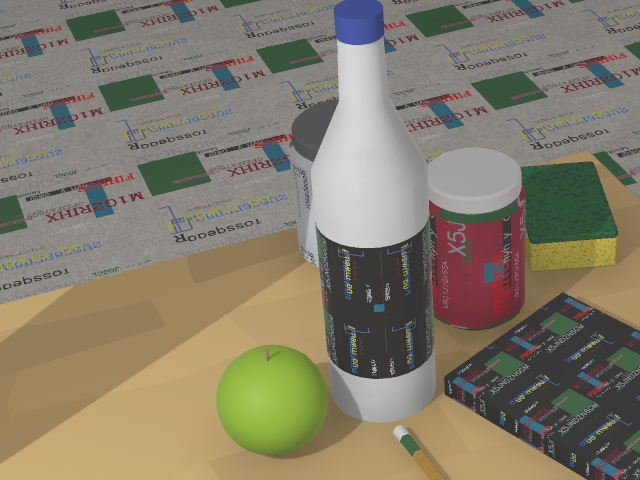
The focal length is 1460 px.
Determine whether the sponge at (567,218) is located at a distance greater than 2000 mm from the camera. Yes or no?
=> no
Determine whether the spot at pixel (403,151) is located at a distance greater than 600 mm from the camera. Yes or no?
=> yes
Determine whether the jar at (476,238) is located at a distance greater than 440 mm from the camera. Yes or no?
=> yes
Determine whether the spot at pixel (193,331) is located at a distance greater than 3000 mm from the camera. Yes or no?
=> no
Determine whether the bottle at (373,235) is located at a distance greater than 500 mm from the camera. Yes or no?
=> yes
Determine whether the spot at pixel (137,332) is located at a distance greater than 600 mm from the camera. Yes or no?
=> yes
What's the range from the camera to the spot at pixel (514,189), in mm?
=> about 1044 mm
